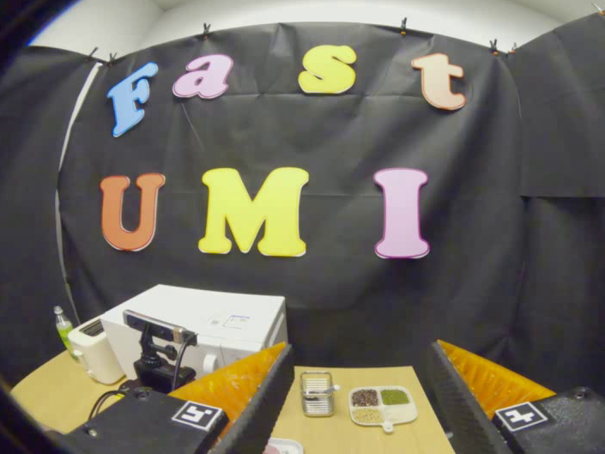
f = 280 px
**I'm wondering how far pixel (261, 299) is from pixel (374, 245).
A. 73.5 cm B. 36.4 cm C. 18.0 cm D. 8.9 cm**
B. 36.4 cm

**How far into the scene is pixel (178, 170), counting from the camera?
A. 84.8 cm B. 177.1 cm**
A. 84.8 cm

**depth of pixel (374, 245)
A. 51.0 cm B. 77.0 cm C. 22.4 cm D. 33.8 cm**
B. 77.0 cm

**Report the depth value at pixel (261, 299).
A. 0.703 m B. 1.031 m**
A. 0.703 m

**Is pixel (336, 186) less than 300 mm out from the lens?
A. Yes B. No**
B. No

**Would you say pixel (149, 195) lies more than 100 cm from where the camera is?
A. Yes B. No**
B. No

